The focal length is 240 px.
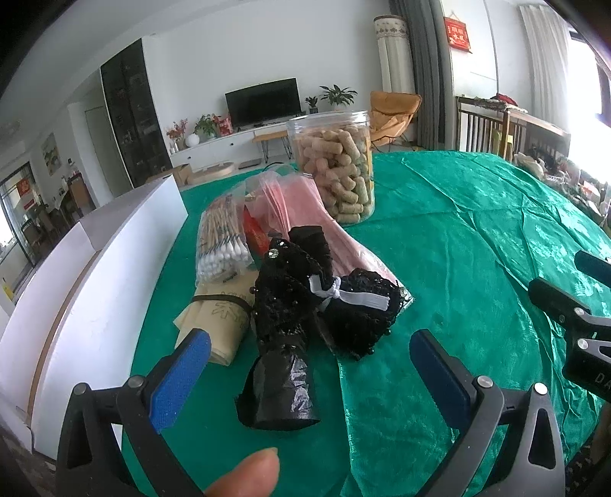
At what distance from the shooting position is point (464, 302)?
7.66 inches

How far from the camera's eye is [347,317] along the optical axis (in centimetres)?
16.3

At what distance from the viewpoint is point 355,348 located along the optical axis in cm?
17.3

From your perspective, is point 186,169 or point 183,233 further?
point 186,169

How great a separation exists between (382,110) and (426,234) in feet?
7.346

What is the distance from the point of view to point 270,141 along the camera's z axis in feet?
8.127

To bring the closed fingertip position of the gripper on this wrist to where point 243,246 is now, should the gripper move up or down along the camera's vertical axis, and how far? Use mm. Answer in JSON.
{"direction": "up", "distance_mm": 50}

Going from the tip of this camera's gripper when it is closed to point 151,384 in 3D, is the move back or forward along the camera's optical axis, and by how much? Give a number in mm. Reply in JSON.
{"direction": "back", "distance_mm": 71}

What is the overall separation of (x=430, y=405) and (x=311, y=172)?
28.1 cm

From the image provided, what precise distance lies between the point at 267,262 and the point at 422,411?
0.541 ft

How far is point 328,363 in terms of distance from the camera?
17.8 cm

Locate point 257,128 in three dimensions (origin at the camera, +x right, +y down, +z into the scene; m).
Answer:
(-0.614, -1.583, 2.416)

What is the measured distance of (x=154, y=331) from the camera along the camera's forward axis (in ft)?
0.741

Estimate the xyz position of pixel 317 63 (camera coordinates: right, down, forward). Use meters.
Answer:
(0.104, -2.358, 2.044)

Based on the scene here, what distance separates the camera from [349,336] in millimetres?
170

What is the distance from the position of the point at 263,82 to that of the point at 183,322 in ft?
9.785

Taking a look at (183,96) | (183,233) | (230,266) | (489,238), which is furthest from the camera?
(183,96)

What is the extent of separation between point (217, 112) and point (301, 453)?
3188 mm

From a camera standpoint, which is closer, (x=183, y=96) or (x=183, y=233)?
(x=183, y=233)

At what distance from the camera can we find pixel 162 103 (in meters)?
2.062

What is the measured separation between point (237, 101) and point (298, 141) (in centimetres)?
283.0

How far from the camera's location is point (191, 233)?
39.2 cm

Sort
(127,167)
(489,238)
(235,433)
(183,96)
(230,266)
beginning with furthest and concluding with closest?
(127,167) → (183,96) → (489,238) → (230,266) → (235,433)

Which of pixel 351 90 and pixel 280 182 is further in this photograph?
pixel 351 90

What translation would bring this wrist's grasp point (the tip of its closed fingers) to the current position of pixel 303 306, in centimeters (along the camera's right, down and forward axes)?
(-0.4, -0.2, 4.3)

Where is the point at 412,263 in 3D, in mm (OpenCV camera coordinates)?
(117, 1, 249)

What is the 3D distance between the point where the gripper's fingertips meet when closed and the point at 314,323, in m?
0.063
